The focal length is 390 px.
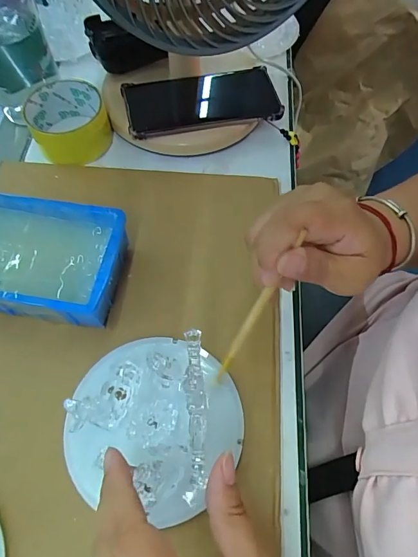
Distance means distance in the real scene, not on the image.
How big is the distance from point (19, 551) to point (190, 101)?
51.5 cm

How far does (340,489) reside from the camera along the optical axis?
313 mm

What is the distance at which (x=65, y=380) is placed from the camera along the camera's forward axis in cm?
32.3

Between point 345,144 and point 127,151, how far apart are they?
2.148ft

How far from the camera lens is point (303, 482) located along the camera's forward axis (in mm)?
283

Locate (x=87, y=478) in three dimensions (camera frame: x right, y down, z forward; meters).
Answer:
(-0.085, 0.138, 0.271)

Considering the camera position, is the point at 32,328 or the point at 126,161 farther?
the point at 126,161

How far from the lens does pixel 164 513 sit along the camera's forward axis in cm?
26.0

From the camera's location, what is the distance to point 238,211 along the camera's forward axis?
16.06 inches

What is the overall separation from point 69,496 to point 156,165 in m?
0.315

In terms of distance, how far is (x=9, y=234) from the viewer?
13.04 inches

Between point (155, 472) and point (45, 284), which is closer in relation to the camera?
point (155, 472)

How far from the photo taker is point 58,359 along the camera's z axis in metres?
0.327

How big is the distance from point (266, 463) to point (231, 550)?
0.112 m

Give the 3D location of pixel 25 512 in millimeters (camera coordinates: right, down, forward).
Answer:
(-130, 166, 276)

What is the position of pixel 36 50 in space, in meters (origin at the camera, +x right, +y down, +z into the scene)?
(-0.177, -0.233, 0.399)

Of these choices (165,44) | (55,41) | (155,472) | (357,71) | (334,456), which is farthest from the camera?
(357,71)

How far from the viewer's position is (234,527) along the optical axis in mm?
186

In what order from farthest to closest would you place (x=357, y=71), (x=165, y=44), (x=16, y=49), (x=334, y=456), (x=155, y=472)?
(x=357, y=71), (x=16, y=49), (x=334, y=456), (x=165, y=44), (x=155, y=472)

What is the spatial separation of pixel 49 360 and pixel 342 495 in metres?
0.263

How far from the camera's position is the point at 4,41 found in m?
0.382

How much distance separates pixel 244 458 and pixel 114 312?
16.0cm

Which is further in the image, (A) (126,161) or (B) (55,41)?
(B) (55,41)
